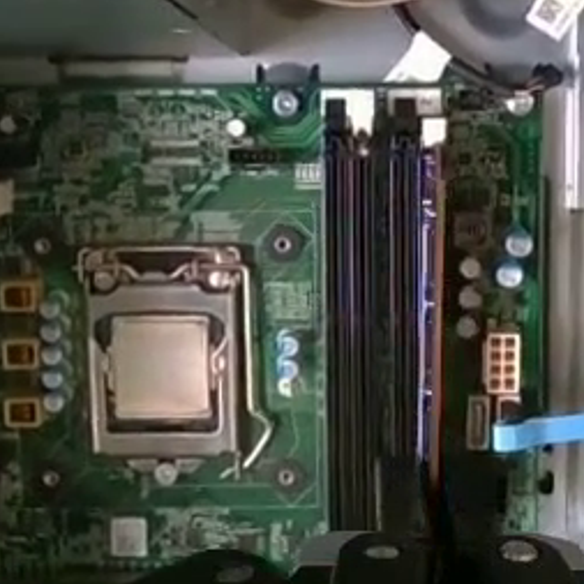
Looking at the processor socket at x=169, y=308, how wide is it? [metres] Return JSON.
Answer:
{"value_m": 0.049}
